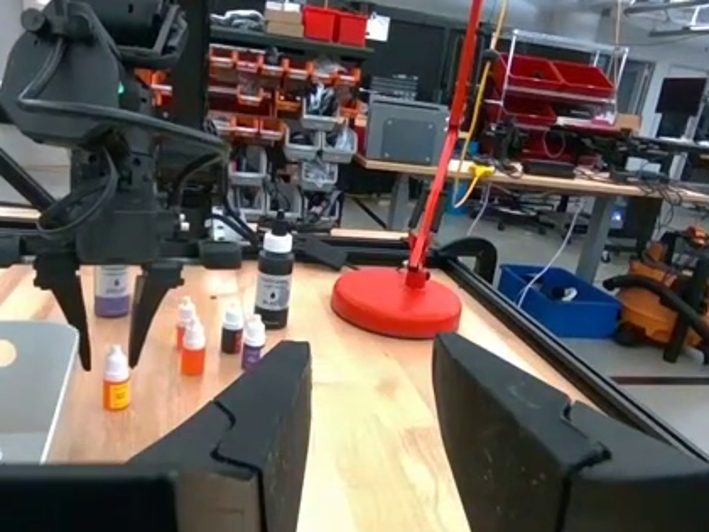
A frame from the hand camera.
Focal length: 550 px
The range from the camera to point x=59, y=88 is twenty-eight centimetres.
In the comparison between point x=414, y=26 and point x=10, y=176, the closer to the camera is point x=10, y=176.
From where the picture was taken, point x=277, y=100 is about two hundred forty centimetres away.
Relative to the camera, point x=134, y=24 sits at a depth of thirty-four centimetres.
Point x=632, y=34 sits five hundred twenty-six centimetres from the camera.
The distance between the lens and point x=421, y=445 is forty centimetres.
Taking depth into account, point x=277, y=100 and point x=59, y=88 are two hundred twenty-two centimetres apart.
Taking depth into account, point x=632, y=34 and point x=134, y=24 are five hundred ninety-nine centimetres apart.
